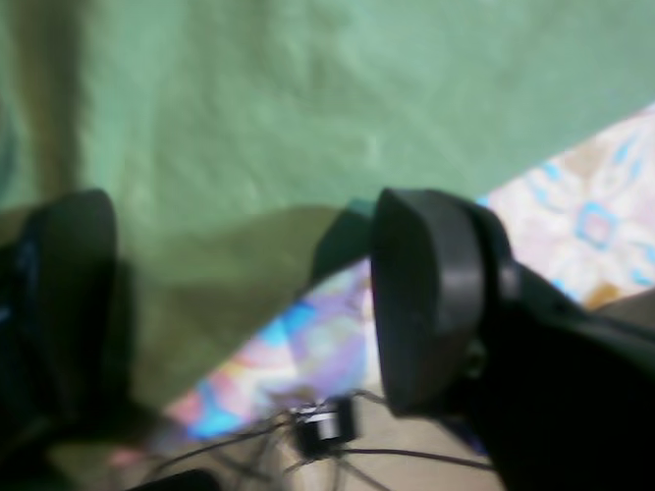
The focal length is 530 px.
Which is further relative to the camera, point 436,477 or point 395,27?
point 436,477

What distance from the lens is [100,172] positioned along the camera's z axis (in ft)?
0.356

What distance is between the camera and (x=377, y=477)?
3.521ft

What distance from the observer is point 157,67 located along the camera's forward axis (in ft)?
0.367

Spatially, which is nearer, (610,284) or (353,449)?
(610,284)

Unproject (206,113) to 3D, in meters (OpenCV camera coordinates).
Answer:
(-0.027, -0.029, 0.115)

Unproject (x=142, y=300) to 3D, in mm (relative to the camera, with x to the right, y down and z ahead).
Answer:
(-41, 12, 113)

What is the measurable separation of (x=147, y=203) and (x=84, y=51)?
0.034 meters

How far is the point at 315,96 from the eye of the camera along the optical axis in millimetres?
125

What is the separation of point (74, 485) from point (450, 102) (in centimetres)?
12.3

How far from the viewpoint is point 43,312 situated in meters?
0.074

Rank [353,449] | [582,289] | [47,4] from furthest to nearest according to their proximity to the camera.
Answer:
[353,449]
[582,289]
[47,4]

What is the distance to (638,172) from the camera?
175 mm

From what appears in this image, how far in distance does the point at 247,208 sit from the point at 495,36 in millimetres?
79

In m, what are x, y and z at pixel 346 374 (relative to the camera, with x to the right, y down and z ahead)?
(0.004, 0.034, 0.142)

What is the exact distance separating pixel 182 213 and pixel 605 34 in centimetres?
12.5

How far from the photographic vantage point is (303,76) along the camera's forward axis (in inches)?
4.86

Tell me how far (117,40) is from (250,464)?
3.131ft

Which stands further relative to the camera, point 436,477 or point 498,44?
point 436,477

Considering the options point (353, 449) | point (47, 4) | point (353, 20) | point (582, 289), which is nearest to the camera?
point (47, 4)

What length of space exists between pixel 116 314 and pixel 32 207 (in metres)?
0.029

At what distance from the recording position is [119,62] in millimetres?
109

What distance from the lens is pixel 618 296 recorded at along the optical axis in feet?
0.578
